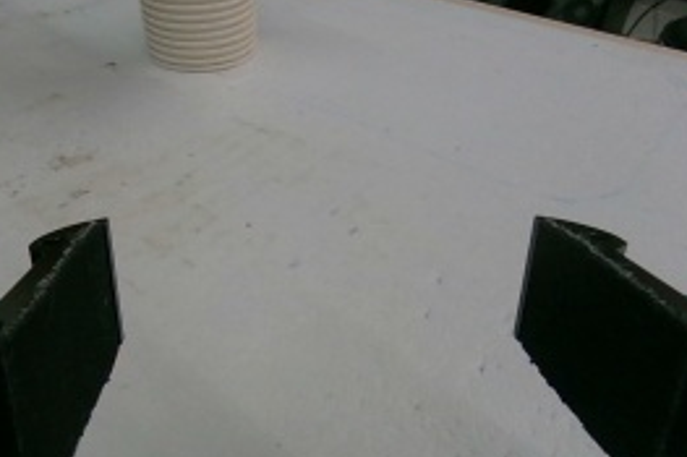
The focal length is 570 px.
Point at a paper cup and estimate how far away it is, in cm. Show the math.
Position in the image: (194, 3)
Edges: (144, 20), (254, 20)
Size in pixels = 254 - 144 = 110 px
Physical size ≈ 6.8 cm
Distance = focal length × physical size / size in pixels = 570 × 6.8 / 110 = 35.2 cm
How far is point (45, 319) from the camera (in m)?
0.082
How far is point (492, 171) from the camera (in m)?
0.270
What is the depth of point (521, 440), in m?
0.169
